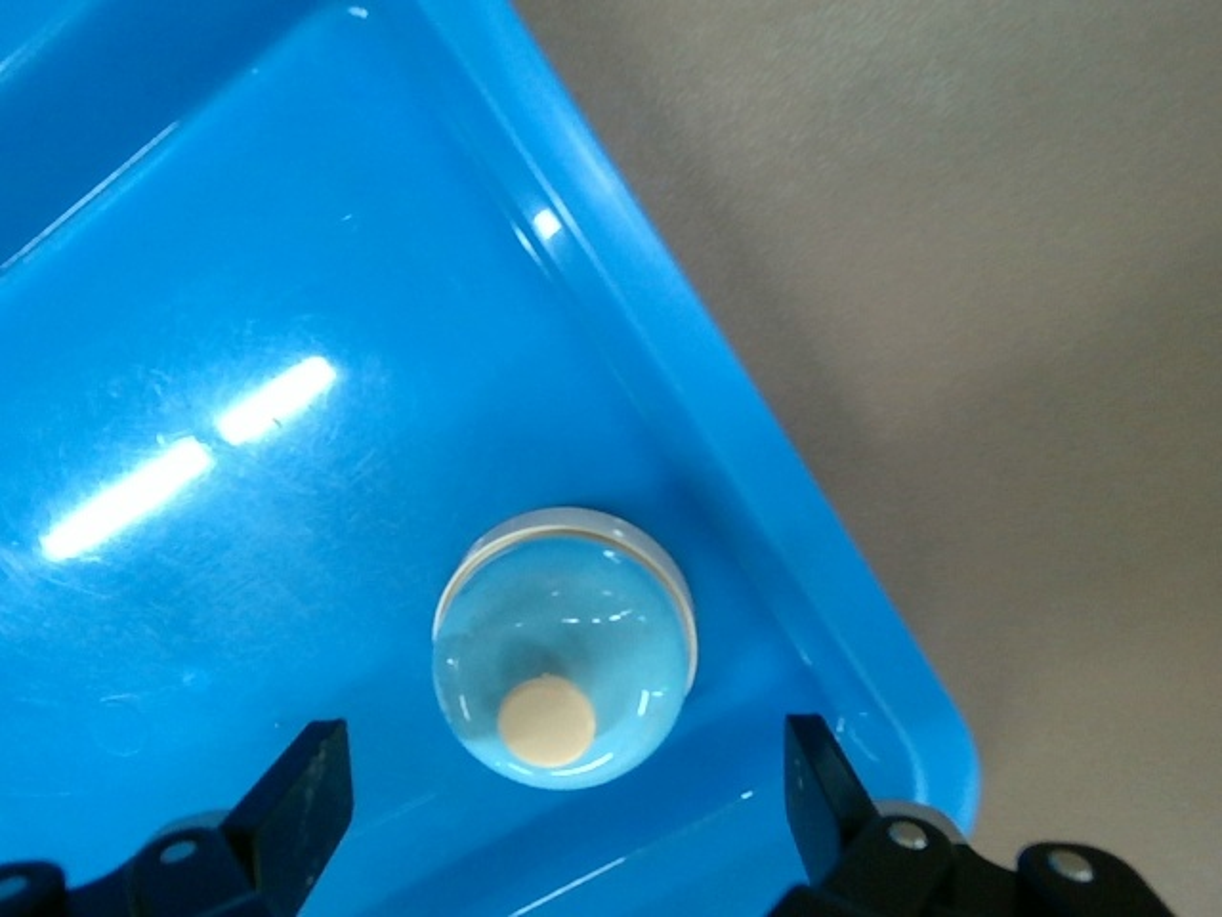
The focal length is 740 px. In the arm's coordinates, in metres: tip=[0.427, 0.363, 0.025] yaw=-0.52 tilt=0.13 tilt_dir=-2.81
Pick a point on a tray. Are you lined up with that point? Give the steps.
Tray: at (256, 190)
Spot straight below the gripper: (566, 730)
Gap right in the picture ≈ -0.072 m
Gap up in the picture ≈ 0.119 m
Picture right, in the arm's axes = (cos(yaw), sin(yaw)) = (cos(-0.52), sin(-0.52)) = (0.868, -0.497)
Picture up, in the arm's axes = (-sin(yaw), cos(yaw)) = (0.497, 0.868)
Move = gap right × picture right + gap up × picture up = -0.072 × (0.868, -0.497) + 0.119 × (0.497, 0.868) = (-0.003, 0.139) m
New position = tip + move = (0.427, 0.363) + (-0.003, 0.139) = (0.424, 0.502) m
Length of the move = √((-0.003)² + 0.139²) = 0.139 m
Lined up (within 0.02 m)? 0.139 ≥ 0.02, so no
